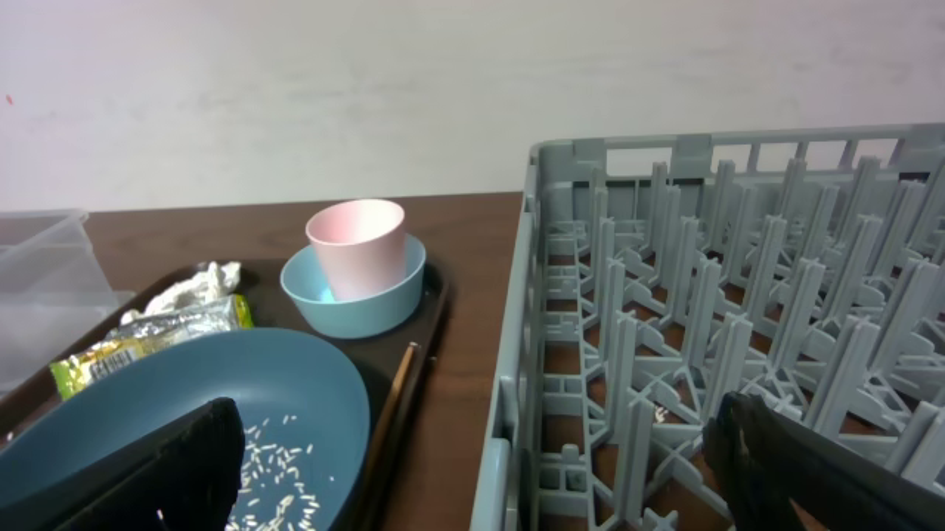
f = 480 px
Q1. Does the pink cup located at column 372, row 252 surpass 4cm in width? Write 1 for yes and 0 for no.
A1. 1

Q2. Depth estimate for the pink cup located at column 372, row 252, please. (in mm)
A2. Approx. 347mm.

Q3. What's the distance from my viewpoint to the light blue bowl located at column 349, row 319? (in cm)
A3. Approx. 36.0cm.

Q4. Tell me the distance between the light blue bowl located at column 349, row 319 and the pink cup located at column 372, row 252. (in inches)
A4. Approx. 2.2in.

